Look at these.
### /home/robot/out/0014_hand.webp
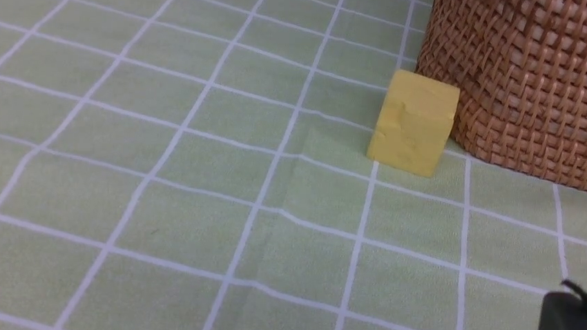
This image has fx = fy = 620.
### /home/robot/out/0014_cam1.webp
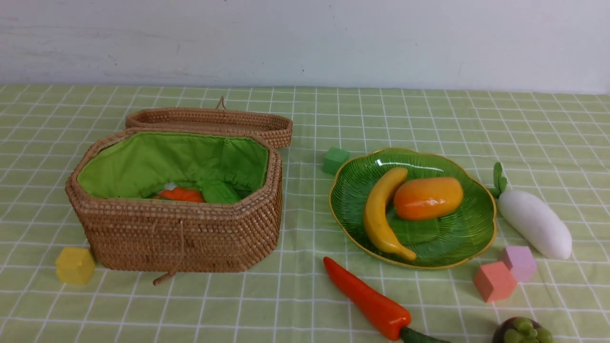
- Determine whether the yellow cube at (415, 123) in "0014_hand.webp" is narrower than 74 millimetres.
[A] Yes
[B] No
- A
